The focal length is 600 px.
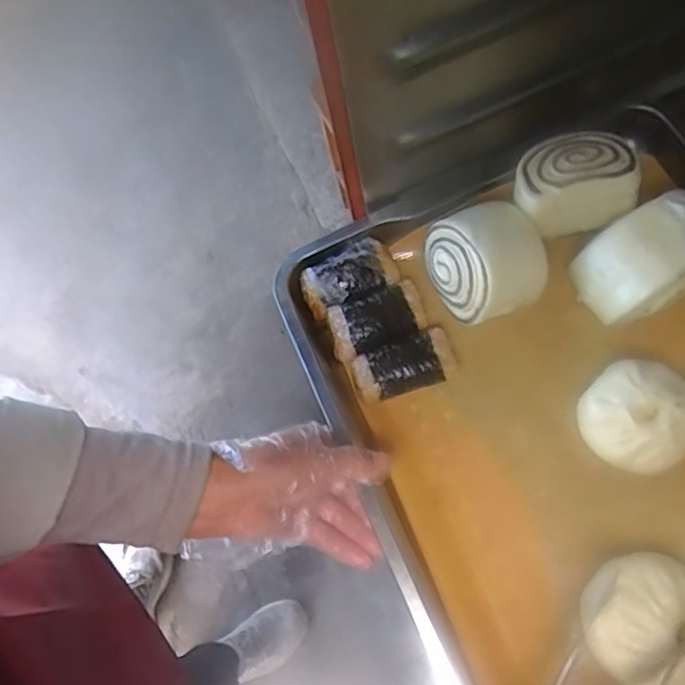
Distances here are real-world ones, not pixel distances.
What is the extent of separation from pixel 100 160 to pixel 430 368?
1.199 m

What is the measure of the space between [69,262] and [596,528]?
4.161 ft

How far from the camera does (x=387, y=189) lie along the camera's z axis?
513 mm

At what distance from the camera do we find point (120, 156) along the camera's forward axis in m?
1.377

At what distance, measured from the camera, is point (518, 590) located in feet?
1.497

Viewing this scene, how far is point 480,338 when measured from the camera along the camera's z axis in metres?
0.519

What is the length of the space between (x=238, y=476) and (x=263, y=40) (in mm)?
1358

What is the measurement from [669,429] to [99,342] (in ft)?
3.812

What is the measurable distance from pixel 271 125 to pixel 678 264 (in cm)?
115.8

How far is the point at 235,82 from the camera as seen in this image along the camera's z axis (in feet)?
4.830

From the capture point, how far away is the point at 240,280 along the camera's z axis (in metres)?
1.258

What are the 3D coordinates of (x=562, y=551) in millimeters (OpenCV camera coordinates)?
(171, 162, 465)

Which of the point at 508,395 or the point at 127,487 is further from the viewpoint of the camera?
the point at 508,395

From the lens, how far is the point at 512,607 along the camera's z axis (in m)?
0.453

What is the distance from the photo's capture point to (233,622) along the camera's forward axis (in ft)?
3.701

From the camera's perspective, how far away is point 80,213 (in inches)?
55.26

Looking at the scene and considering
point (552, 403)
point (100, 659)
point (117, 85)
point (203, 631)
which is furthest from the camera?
point (117, 85)

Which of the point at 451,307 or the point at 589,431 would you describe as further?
the point at 451,307

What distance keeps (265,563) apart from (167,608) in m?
0.203

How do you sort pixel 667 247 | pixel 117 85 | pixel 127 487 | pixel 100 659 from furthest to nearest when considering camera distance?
pixel 117 85, pixel 100 659, pixel 667 247, pixel 127 487

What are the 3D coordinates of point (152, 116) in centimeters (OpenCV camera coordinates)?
(-43.5, -52.0, 137.7)

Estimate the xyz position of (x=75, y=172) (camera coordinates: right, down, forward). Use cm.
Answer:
(-63.4, -40.4, 142.5)

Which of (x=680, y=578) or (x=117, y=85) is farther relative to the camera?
(x=117, y=85)
